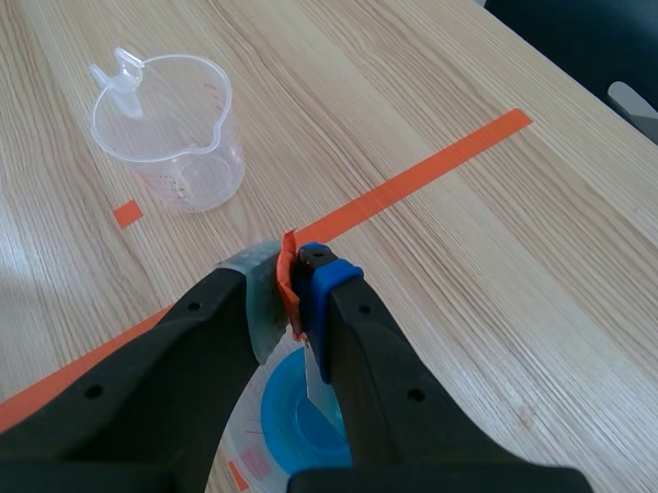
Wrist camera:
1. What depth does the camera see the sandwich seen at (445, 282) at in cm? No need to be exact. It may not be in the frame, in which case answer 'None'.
None
2. I want to know how far the point at (525, 456) is from the camera. (in cm) No need to be exact.
27 cm.
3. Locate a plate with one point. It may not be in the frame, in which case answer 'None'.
None
4. camera to the cup seen at (171, 129) distance pls
(in cm) No need to be exact. It may not be in the frame, in which case answer 'None'.
35 cm.
